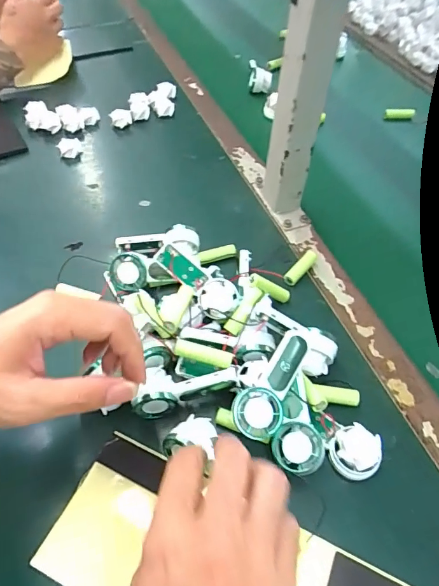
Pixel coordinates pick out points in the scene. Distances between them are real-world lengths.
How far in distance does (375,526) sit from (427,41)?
93.1 cm

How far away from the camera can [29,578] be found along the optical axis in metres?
0.300

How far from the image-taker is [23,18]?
2.545 ft

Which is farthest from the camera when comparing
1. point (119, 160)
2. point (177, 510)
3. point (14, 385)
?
point (119, 160)

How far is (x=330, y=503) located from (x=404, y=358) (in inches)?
6.68

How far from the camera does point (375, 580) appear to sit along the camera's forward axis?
308 mm

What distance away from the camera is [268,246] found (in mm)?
504

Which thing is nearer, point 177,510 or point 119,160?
point 177,510

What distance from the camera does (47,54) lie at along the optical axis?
2.741 feet

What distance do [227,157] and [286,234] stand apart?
181 mm

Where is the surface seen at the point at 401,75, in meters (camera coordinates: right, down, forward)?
(0.370, -0.441, 0.835)

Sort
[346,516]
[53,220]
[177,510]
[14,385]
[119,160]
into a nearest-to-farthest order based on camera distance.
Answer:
[177,510] < [14,385] < [346,516] < [53,220] < [119,160]

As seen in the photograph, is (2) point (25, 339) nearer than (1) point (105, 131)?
Yes

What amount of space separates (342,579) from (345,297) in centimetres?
26.9

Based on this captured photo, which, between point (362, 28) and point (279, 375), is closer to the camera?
point (279, 375)

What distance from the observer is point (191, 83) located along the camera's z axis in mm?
775

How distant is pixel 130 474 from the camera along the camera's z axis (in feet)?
1.155

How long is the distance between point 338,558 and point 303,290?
0.843ft

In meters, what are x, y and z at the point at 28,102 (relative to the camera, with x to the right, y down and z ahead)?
(-0.327, -0.326, 0.704)

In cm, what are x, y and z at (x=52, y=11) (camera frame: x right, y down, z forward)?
(-31.9, -53.7, 78.5)

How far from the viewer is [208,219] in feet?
1.773

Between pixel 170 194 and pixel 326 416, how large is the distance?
14.62 inches

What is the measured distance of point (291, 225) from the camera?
1.762 ft
